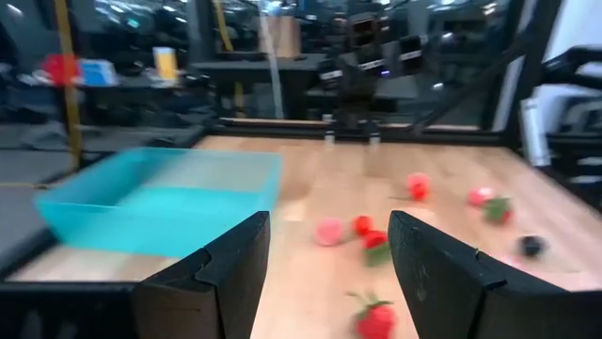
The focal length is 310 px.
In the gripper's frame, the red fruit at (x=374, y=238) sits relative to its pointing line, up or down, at 131 millimetres down.
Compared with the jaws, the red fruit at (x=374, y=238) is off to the right.
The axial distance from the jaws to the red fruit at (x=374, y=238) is 200 millimetres.
